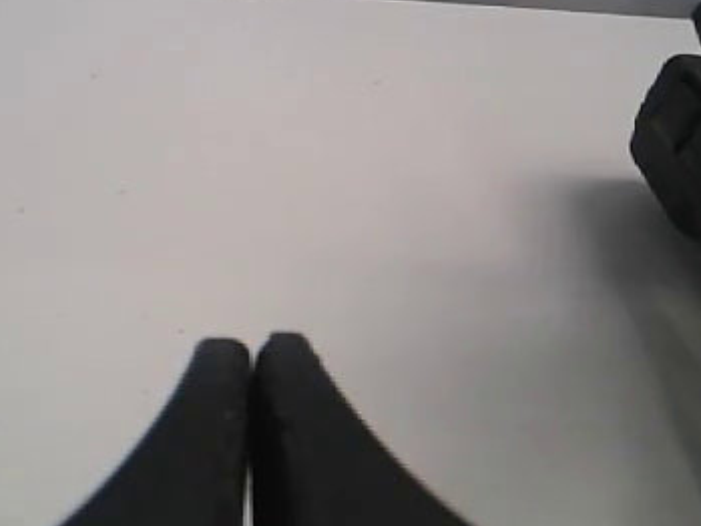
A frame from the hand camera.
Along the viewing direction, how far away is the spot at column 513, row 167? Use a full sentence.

In this image, the depth of the spot at column 513, row 167 is roughly 51.7 centimeters.

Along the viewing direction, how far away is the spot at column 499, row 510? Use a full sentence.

In this image, the depth of the spot at column 499, row 510 is roughly 34.3 centimeters.

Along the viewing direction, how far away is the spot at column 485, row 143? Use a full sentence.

In this image, the depth of the spot at column 485, row 143 is roughly 53.5 centimeters.

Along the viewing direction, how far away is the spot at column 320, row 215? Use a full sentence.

In this image, the depth of the spot at column 320, row 215 is roughly 46.4 centimeters.

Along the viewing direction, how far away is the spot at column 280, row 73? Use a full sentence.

In this image, the depth of the spot at column 280, row 73 is roughly 57.3 centimeters.

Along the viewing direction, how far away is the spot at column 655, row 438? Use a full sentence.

In this image, the depth of the spot at column 655, row 438 is roughly 37.9 centimeters.

